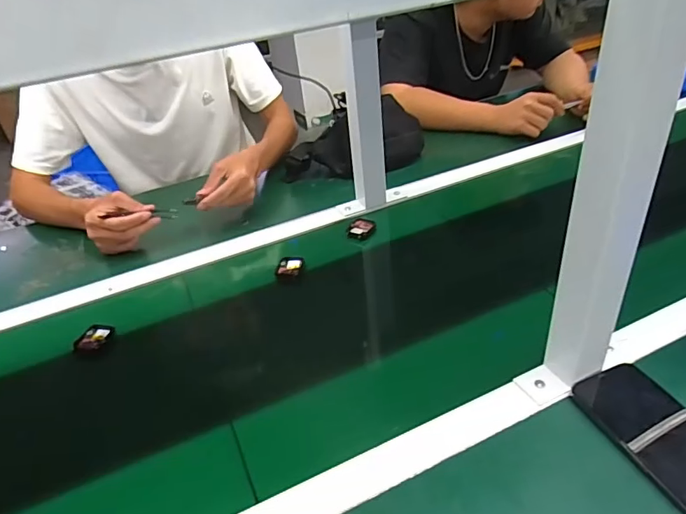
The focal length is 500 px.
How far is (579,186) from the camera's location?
1.302 feet

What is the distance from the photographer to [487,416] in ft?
1.54

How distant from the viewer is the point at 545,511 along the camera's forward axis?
393 millimetres

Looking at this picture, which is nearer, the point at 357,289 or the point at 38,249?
the point at 38,249

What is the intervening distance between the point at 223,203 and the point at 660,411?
0.62 m

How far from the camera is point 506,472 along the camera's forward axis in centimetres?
42.5

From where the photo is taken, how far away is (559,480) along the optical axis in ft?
1.36

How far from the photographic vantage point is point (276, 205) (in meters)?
0.92

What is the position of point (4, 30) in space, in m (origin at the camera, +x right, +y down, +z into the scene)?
(-0.139, -0.093, 0.203)

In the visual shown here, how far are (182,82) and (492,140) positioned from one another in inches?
24.62

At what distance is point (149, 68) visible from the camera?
2.902ft

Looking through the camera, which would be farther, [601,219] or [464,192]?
[464,192]

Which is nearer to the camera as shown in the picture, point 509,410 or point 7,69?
point 7,69

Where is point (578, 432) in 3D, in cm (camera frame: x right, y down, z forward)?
(21.3, 15.9, 44.8)

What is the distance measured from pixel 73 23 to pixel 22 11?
0.02 meters

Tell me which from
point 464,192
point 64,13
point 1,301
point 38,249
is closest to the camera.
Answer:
point 64,13

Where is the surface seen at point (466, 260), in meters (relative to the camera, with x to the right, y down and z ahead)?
(0.188, 0.005, 0.760)

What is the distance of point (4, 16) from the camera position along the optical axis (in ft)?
0.66

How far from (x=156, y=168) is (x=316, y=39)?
1.53 metres

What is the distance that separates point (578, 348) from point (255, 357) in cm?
72.6

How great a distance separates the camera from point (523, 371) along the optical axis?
50.9 cm

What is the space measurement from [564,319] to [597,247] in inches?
3.50

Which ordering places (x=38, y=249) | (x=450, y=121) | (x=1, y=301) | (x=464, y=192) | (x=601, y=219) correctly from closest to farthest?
(x=601, y=219)
(x=1, y=301)
(x=38, y=249)
(x=450, y=121)
(x=464, y=192)
